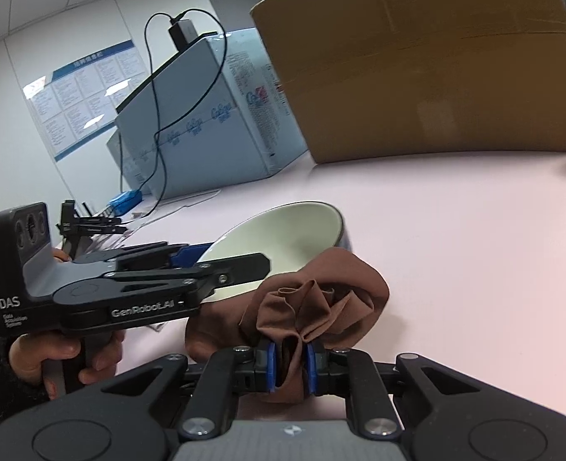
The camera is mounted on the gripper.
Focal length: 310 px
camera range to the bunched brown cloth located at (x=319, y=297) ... 4.9 inches
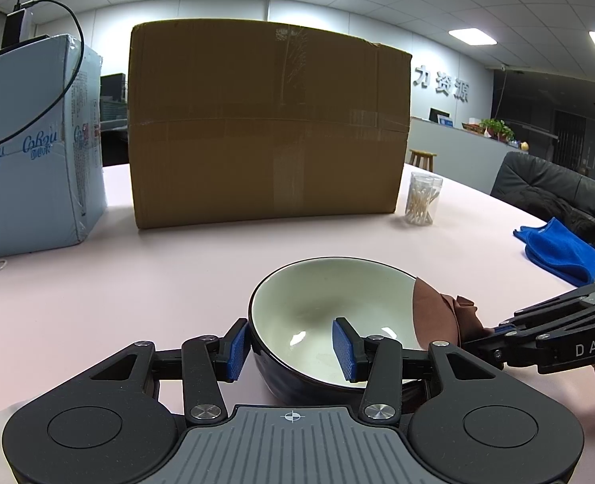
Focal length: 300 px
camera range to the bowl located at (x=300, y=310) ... 6.9 inches
